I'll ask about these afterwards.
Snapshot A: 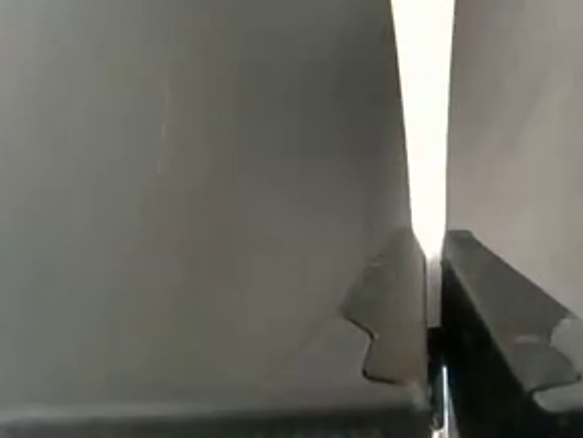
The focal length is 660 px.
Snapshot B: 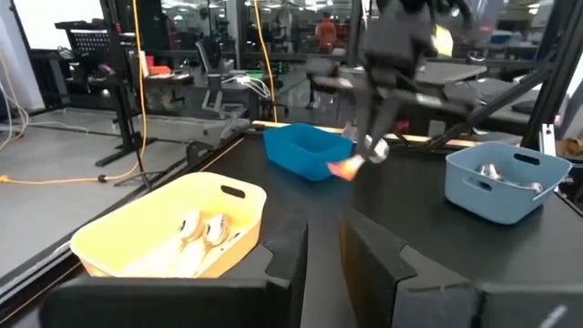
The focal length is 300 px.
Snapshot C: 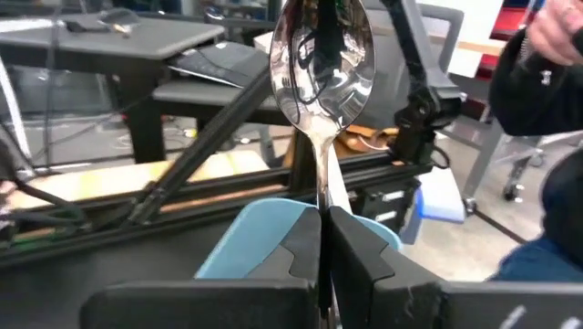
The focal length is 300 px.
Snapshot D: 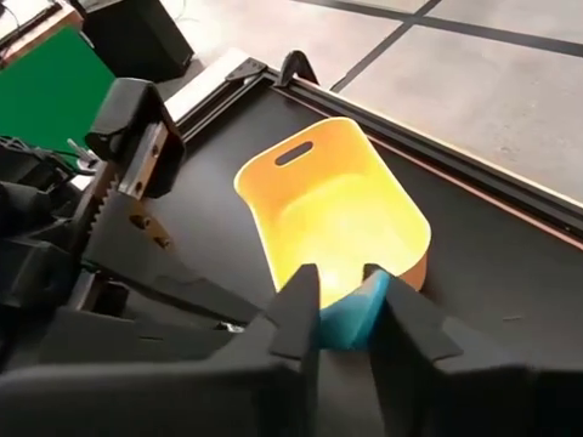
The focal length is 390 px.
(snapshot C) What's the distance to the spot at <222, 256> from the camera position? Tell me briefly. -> The camera depth at the spot at <222, 256> is 9.1 in.
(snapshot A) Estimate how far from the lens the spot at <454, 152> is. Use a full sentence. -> The spot at <454, 152> has a depth from the camera of 6.8 in.
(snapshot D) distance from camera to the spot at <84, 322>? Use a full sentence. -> Looking through the camera, the spot at <84, 322> is about 5.7 in away.
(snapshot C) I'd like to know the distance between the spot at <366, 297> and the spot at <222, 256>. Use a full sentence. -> Measured in 3D, the distance from the spot at <366, 297> to the spot at <222, 256> is 7.4 in.
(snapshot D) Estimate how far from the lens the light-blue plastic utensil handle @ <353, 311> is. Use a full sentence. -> Measured from the camera, the light-blue plastic utensil handle @ <353, 311> is 3.3 in away.
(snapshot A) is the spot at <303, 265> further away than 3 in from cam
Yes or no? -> yes
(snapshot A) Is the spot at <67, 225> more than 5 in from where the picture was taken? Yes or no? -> yes
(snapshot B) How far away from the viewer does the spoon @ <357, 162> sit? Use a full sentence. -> The spoon @ <357, 162> has a depth from the camera of 12.7 in.
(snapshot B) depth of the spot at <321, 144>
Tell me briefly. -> The spot at <321, 144> is at a depth of 27.8 in.
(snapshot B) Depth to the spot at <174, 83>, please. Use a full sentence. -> The spot at <174, 83> appears at a camera distance of 87.9 in.
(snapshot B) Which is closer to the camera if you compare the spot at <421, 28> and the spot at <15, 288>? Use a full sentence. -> Comparing the spot at <421, 28> with the spot at <15, 288>, the nearer to the camera is the spot at <421, 28>.
